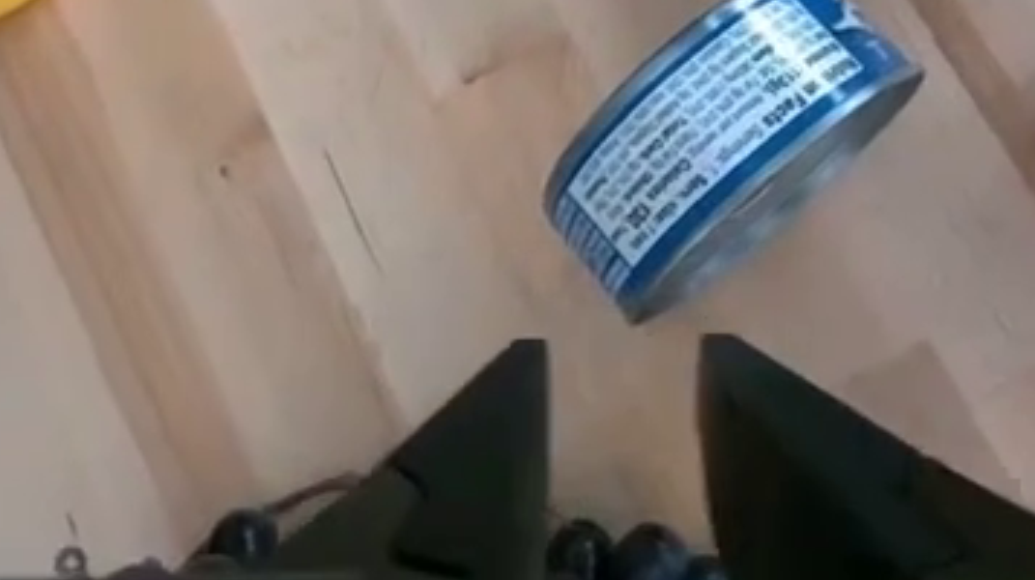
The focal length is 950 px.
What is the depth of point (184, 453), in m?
0.26
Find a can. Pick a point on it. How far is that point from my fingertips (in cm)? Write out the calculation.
Where the fingertips would meet: at (643, 387), depth ≈ 10.9 cm
Can: at (732, 143), depth ≈ 17.8 cm
Forward = object depth - fingertip depth = 17.8 - 10.9 = 6.9 cm
Right of the fingertips ≈ 2.3 cm
Down from the fingertips ≈ -3.4 cm
Straight-line distance = √(forward² + right² + down²) = √(6.9² + 2.3² + (-3.4)²) = 8.0 cm
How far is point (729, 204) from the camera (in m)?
0.18
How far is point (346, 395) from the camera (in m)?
0.26
